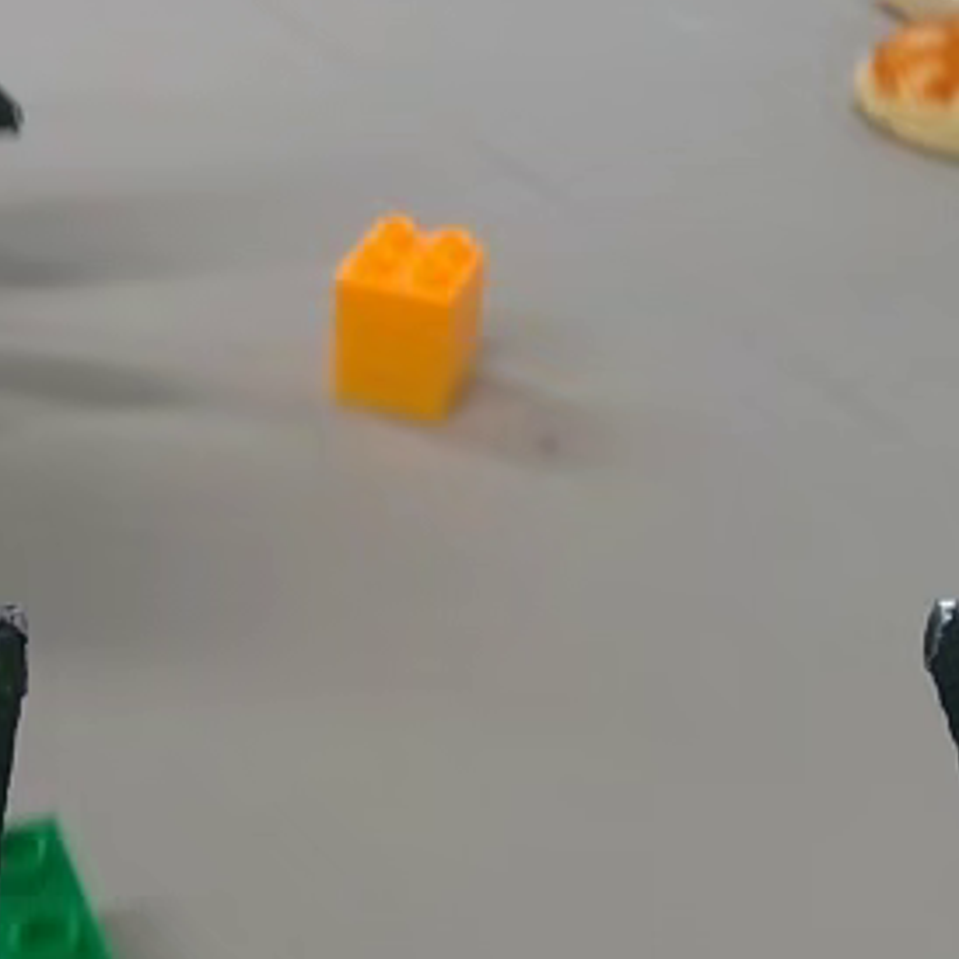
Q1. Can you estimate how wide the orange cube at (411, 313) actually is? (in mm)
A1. 37 millimeters

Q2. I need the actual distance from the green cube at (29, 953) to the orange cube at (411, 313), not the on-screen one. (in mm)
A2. approx 194 millimeters

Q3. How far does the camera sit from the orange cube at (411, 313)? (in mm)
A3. Estimated at 333 millimeters.

